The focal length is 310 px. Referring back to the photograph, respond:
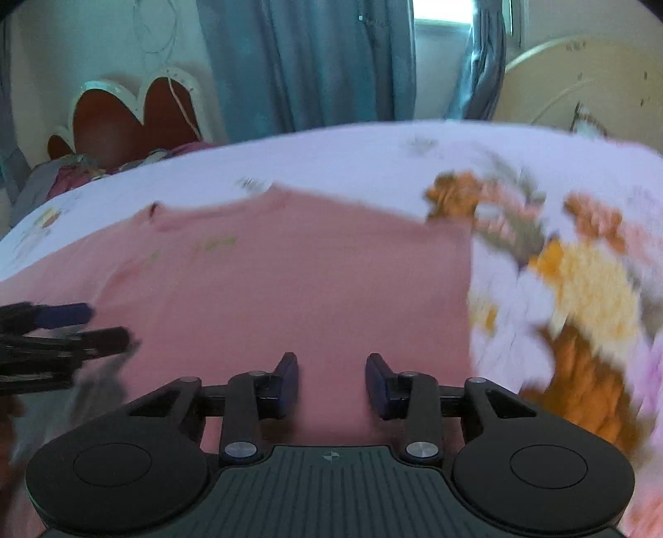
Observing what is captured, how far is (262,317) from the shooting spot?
0.211 metres

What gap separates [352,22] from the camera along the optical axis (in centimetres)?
85.1

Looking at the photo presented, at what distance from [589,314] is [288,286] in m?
0.235

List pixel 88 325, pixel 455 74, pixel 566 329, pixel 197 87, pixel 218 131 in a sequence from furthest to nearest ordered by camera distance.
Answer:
pixel 218 131 > pixel 197 87 > pixel 455 74 > pixel 88 325 > pixel 566 329

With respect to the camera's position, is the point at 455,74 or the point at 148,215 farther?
the point at 455,74

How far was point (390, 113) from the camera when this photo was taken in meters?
1.102

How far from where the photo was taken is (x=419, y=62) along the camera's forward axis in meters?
0.979

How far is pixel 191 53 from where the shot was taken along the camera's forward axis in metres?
1.029

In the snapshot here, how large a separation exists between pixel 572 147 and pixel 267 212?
1.663 feet

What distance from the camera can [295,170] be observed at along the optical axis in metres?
0.372

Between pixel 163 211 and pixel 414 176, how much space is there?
317mm

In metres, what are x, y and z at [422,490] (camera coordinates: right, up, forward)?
(0.016, -0.037, 0.045)

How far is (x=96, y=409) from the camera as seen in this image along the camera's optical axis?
16.3 cm

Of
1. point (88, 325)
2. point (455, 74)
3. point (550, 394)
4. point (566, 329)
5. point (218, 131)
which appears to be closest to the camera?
point (550, 394)

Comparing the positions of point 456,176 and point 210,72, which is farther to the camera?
point 210,72

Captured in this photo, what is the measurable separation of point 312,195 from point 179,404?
271 mm

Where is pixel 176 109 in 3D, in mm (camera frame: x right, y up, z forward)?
(-759, 870, 1194)

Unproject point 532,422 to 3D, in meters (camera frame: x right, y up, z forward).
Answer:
(0.049, -0.033, 0.059)

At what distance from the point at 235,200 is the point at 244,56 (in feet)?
3.562

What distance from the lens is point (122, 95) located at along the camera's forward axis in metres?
1.130

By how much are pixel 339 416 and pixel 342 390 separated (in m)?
0.016

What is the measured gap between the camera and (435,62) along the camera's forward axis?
0.977 metres

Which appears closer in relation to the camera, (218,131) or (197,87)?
(197,87)
